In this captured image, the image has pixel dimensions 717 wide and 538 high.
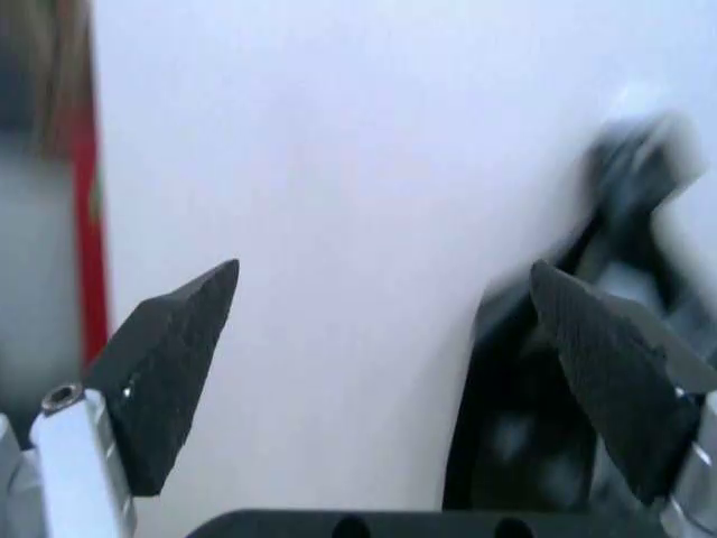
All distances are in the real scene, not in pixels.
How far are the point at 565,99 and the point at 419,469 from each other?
15.05 inches

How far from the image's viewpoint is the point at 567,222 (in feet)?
1.362

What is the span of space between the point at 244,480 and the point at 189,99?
390 millimetres

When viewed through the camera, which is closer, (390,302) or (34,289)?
(390,302)

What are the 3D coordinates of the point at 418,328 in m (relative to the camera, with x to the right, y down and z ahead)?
(0.076, 0.054, 0.454)

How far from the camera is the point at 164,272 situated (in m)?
0.469

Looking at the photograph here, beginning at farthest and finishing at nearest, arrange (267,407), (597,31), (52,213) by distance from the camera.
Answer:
(52,213) → (267,407) → (597,31)

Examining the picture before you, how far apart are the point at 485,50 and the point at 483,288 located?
201 mm

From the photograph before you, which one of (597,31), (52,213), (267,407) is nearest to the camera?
(597,31)

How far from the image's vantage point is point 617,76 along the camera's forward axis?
0.384 m

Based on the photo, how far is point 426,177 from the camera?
1.380 ft

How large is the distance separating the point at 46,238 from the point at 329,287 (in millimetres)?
582

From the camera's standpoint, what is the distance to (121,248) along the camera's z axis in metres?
0.467

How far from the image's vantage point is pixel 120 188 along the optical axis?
45.1 cm

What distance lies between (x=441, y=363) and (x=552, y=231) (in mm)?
176

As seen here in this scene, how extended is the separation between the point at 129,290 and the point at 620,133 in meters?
0.606

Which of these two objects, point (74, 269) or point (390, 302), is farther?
point (74, 269)

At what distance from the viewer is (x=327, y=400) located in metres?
0.482

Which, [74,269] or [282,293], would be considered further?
[74,269]

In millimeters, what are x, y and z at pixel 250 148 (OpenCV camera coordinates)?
(-128, -110, 432)

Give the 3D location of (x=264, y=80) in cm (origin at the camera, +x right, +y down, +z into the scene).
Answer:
(-10.7, -16.5, 41.6)

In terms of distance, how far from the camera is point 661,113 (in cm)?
38.3

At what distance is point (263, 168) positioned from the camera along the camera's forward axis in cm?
43.5
